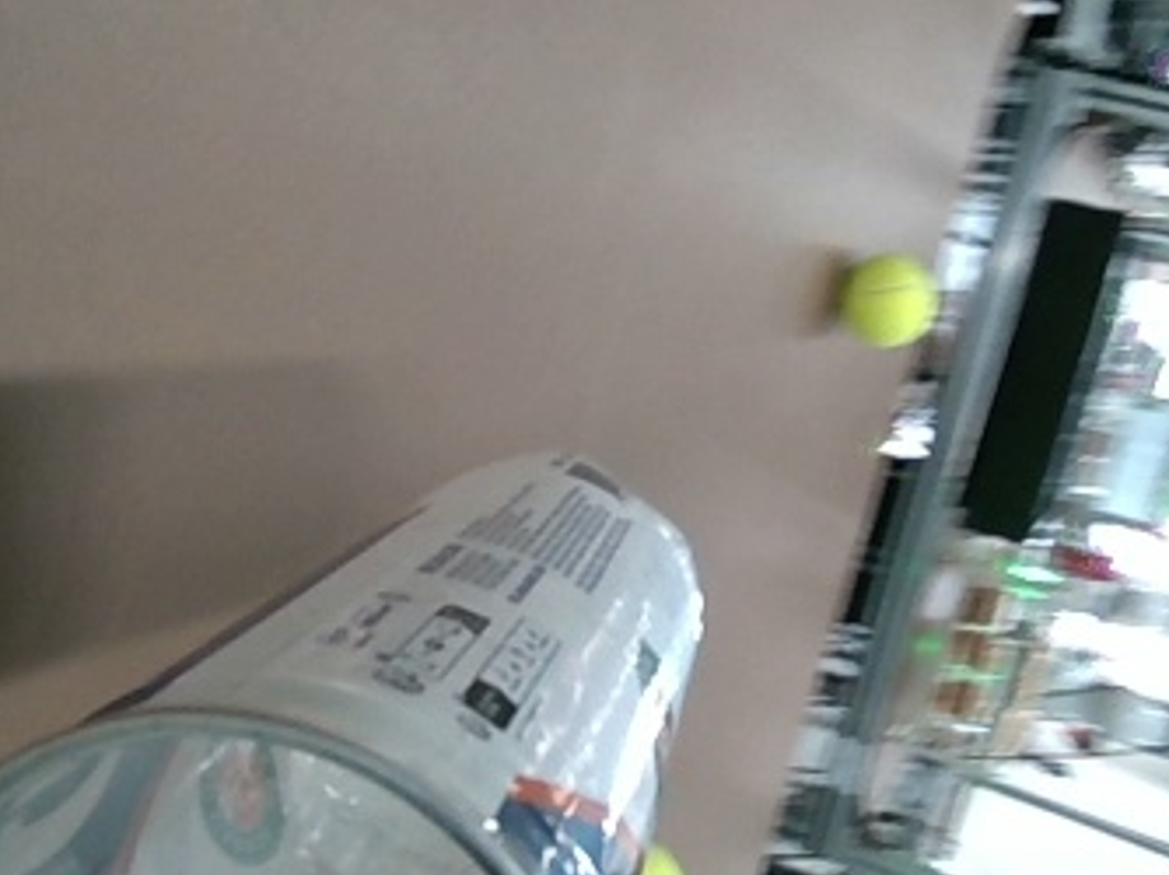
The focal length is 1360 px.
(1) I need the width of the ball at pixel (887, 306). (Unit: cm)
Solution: 6.9 cm
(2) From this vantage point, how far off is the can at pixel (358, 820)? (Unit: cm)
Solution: 21.2 cm
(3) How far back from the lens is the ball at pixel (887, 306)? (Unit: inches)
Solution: 38.8 in
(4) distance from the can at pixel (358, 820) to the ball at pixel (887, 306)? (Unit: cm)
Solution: 82.4 cm
